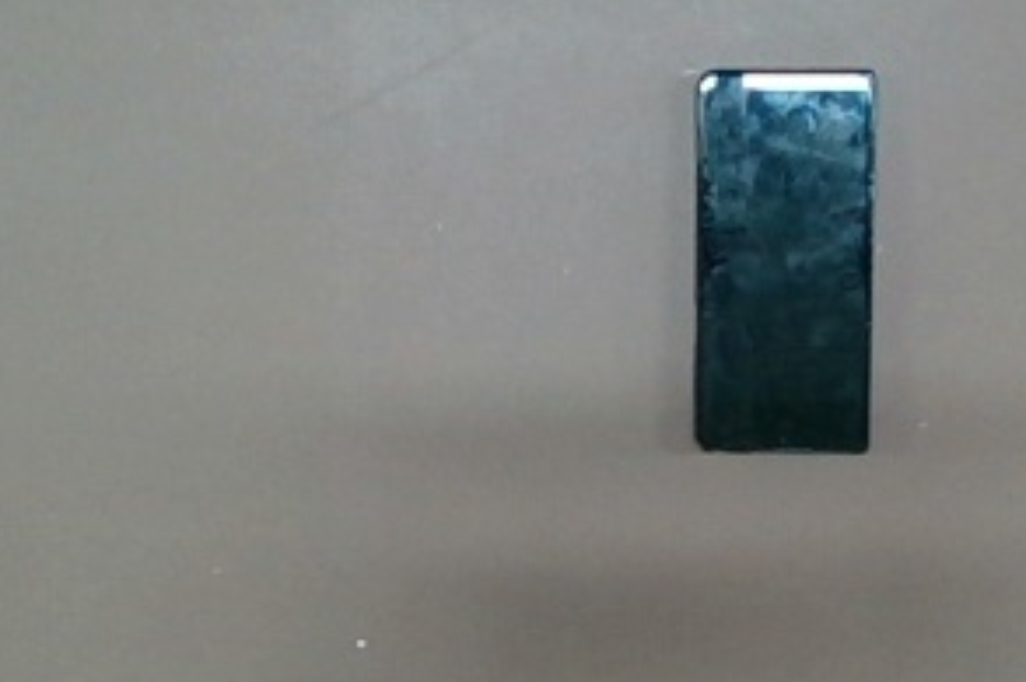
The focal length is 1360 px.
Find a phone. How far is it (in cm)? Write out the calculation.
Location: (786, 260)
Edges: (784, 75), (784, 452)
Span in the image = 452 - 75 = 377 px
True span ~ 15.4 cm
Distance from the camera = focal length * true span / span in the image = 1360 * 15.4 / 377 = 55.6 cm
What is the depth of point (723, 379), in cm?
56.1
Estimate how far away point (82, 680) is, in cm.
58.7
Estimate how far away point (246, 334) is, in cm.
56.7
